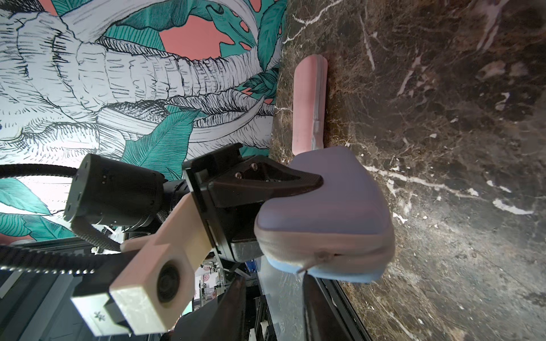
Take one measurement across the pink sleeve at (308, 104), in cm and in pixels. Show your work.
Real size ≈ 6.4 cm
Edge pixels: (292, 104), (325, 105)
Size in pixels = √((325 - 292)² + (105 - 104)²) = 33 px
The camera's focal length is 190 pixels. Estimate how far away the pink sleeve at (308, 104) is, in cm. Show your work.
Distance = focal length × real size / size in pixels = 190 × 6.4 / 33 = 36.8 cm
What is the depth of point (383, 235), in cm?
9.2
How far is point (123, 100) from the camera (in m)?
0.515
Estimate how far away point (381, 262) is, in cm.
9.3
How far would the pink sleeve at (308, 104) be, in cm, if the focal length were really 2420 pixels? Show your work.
Distance = focal length × real size / size in pixels = 2420 × 6.4 / 33 = 469.3 cm
